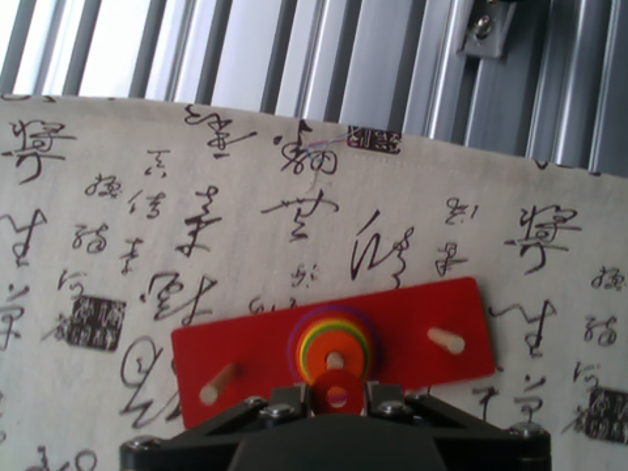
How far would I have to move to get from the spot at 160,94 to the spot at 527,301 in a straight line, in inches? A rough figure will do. 10 inches
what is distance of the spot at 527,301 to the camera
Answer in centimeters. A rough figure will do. 35 centimeters
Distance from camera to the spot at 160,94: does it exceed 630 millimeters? No
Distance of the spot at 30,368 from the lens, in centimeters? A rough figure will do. 35 centimeters
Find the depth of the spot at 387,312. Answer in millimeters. 337 millimeters
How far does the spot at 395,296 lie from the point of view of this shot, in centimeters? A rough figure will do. 34 centimeters
